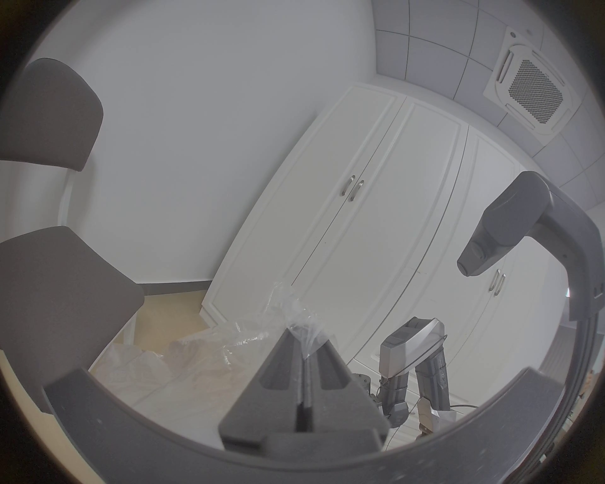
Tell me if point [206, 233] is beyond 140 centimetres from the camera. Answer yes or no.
no
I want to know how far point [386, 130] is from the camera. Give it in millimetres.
650 millimetres
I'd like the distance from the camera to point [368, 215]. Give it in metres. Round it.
0.64 metres
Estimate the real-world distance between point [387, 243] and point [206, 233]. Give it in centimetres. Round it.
95 centimetres
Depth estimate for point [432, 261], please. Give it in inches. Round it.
21 inches
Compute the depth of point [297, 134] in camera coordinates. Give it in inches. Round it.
40 inches
